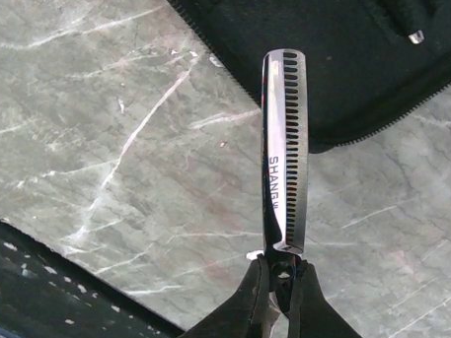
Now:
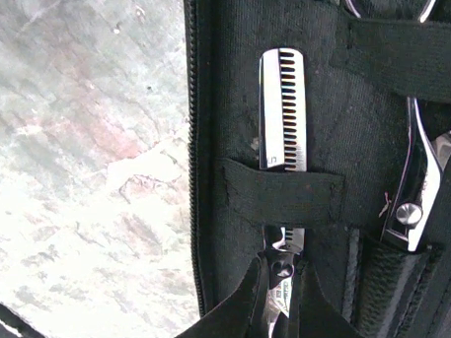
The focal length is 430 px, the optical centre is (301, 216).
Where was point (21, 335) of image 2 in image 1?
out of view
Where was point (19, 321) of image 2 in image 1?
out of view
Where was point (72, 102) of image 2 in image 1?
out of view
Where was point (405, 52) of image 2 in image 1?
out of view
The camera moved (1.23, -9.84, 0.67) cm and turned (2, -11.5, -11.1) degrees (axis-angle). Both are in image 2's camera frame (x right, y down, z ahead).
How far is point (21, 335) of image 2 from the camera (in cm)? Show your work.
In image 1: out of view, so can't triangulate
Depth: about 21.8 cm
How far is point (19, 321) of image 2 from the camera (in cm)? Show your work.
In image 1: out of view, so can't triangulate
Depth: about 21.4 cm
